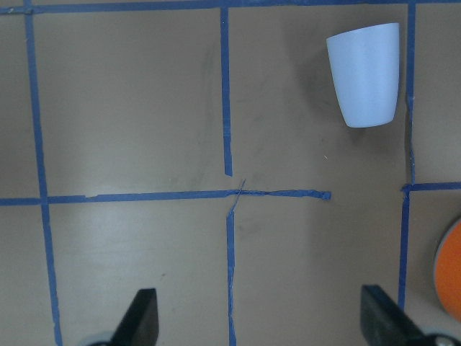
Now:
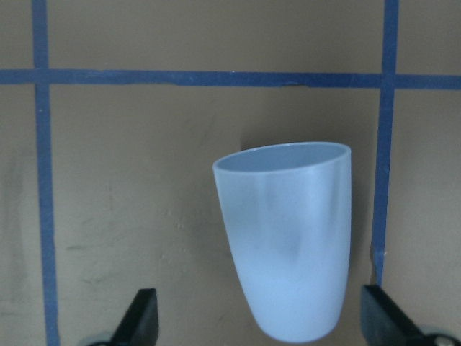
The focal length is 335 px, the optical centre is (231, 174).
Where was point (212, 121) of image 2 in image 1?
[316, 25]
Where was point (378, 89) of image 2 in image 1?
[407, 4]
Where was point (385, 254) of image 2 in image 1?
[413, 98]
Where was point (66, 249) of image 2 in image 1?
[236, 102]
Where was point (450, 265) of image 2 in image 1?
[450, 104]
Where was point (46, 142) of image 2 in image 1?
[226, 40]
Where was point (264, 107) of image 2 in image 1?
[345, 15]
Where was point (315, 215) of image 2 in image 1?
[384, 51]
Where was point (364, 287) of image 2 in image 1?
on the gripper
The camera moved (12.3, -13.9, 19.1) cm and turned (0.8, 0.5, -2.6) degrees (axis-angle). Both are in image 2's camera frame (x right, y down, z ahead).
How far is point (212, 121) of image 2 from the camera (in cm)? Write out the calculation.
In image 1: (316, 25)
Lens distortion: small
Corrected for the turn = (316, 25) rotated by (-0.8, -0.5, 2.6) degrees = (319, 35)
Shift in x = 319 − 212 = 107 px
Pixels from centre = 319 − 231 = 88 px
Depth = (focal length × move right − pixels from centre × move ahead) / shift = (335 × 12.3 − 88 × 19.1) / 107 = (4120.5 − 1680.8) / 107 = 2439.7 / 107 = 22.8 cm
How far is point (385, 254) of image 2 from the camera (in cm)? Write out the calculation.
In image 1: (413, 98)
Lens distortion: small
Corrected for the turn = (413, 98) rotated by (-0.8, -0.5, 2.6) degrees = (412, 111)
Shift in y = 111 − 254 = -143 px
Pixels from centre = 111 − 174 = -63 px
Depth = (focal length × move down − pixels from centre × move ahead) / shift = (335 × (-13.9) − (-63) × 19.1) / (-143) = (-4656.5 − (-1203.3)) / (-143) = -3453.2 / (-143) = 24.1 cm
